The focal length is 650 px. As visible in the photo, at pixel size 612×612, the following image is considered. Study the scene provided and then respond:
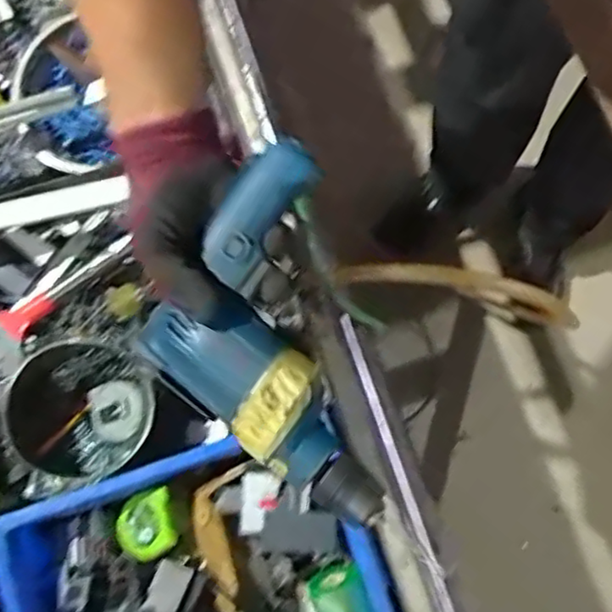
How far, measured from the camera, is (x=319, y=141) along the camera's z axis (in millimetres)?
1475

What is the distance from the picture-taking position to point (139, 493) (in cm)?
66.4

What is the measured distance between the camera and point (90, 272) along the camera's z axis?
0.75 m

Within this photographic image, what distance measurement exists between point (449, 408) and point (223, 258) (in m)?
0.89

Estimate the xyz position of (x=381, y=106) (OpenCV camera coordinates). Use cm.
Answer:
(17.1, -45.5, 149.6)

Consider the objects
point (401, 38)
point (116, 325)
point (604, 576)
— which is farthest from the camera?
point (401, 38)

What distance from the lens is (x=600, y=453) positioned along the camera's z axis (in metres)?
1.22

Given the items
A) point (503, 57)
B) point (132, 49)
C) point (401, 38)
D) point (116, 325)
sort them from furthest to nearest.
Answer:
point (401, 38)
point (116, 325)
point (503, 57)
point (132, 49)

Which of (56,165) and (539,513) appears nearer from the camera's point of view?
(56,165)

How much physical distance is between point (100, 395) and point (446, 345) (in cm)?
74.1

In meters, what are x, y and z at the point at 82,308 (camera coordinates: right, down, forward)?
(-0.261, 0.004, 0.763)

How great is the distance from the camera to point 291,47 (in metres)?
1.44

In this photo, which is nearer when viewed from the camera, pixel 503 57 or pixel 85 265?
pixel 503 57

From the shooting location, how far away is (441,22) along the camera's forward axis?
4.519 feet

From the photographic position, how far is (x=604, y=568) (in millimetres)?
1171

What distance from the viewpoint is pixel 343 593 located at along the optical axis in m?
0.61

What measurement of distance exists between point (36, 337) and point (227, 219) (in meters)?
0.41

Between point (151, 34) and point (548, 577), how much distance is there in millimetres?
1150

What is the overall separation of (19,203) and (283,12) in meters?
0.93

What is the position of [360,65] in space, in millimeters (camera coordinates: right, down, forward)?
(124, -545, 1492)

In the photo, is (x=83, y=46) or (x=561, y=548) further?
(x=561, y=548)

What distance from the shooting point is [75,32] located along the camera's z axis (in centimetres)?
80.6

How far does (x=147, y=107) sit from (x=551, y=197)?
0.95 metres
